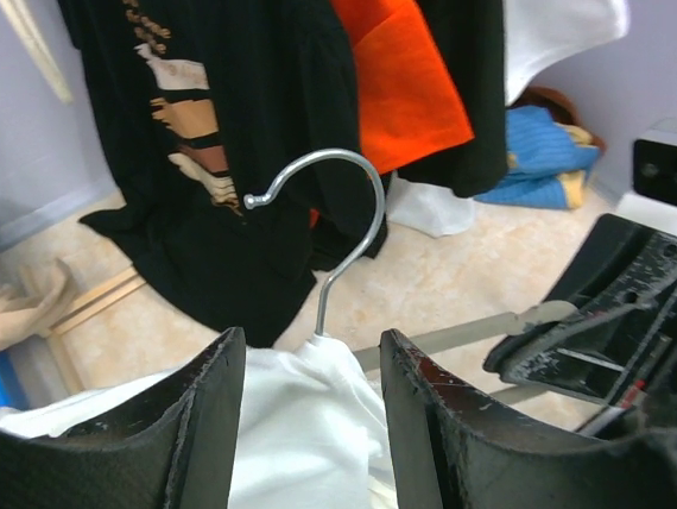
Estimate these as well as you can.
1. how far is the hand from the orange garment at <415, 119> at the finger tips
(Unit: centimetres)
32.2
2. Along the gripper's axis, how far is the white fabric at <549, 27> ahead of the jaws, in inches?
14.0
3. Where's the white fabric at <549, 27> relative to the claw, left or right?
right
